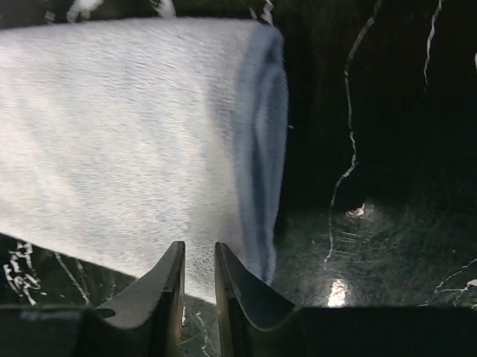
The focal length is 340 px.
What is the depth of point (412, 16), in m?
0.104
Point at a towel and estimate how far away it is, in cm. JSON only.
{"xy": [101, 142], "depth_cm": 16.0}
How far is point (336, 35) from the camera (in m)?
0.115
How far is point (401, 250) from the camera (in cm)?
14.1
